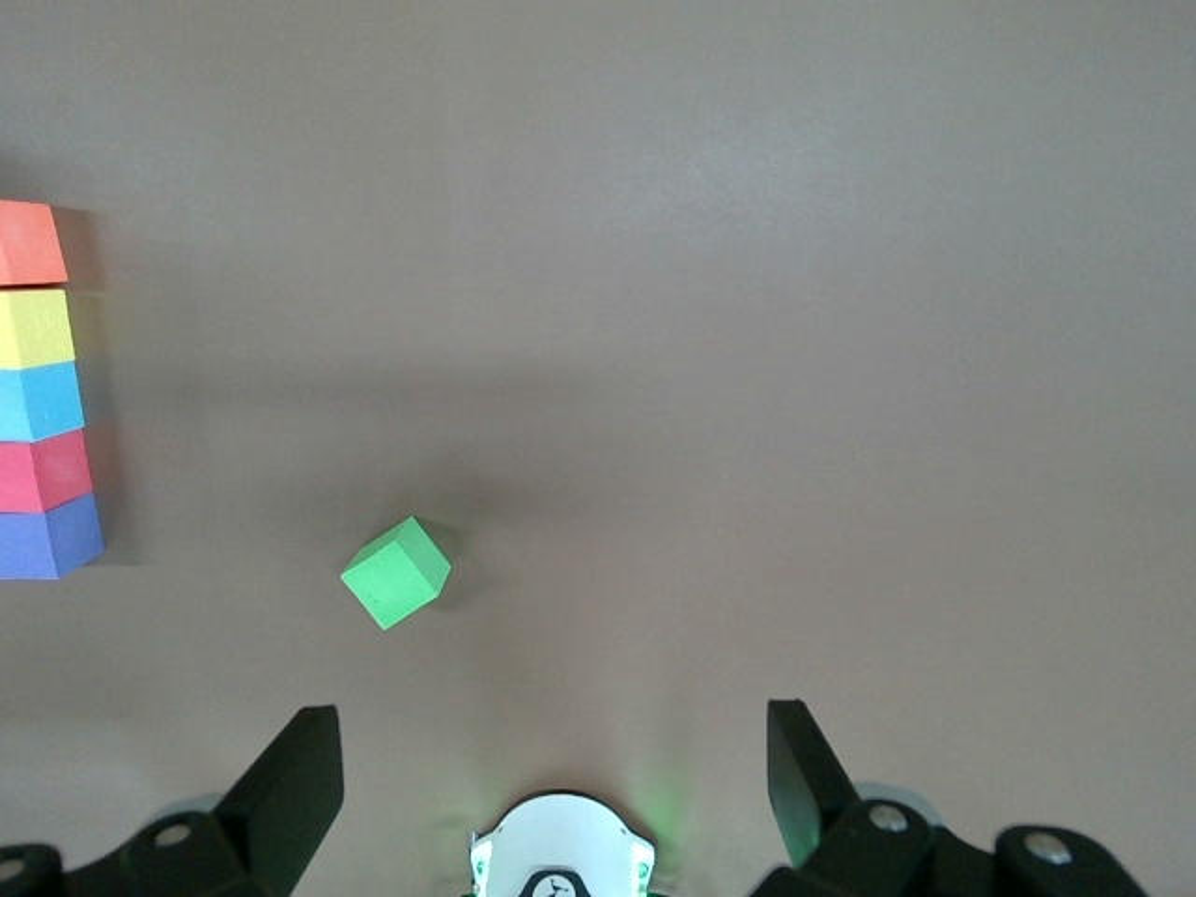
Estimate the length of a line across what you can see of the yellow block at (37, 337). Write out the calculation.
Real span ≈ 6.0 cm
Opposite edges: (37, 290), (37, 365)
Span in the image = 365 - 290 = 75 px
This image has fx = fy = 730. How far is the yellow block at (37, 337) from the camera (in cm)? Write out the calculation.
Distance = focal length · real span / span in the image = 730 · 6.0 / 75 = 58.4 cm
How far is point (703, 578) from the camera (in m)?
0.672
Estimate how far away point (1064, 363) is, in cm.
61.8
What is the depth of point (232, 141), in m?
0.574
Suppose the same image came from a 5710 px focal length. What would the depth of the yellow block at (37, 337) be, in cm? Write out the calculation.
Distance = focal length · real span / span in the image = 5710 · 6.0 / 75 = 456.8 cm
